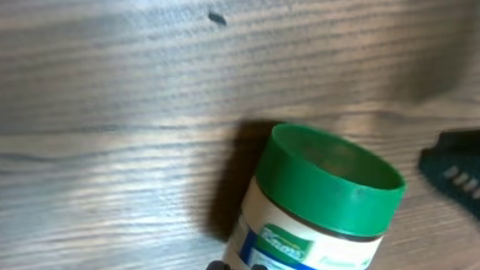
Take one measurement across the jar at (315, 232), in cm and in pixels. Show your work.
Actual span ~ 6.2 cm
Edges: (245, 199), (371, 259)
Span in the image = sqrt((371 - 245)**2 + (259 - 199)**2) = 140 px
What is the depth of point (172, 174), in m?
0.196
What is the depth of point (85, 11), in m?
0.151
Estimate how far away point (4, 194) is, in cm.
16.9
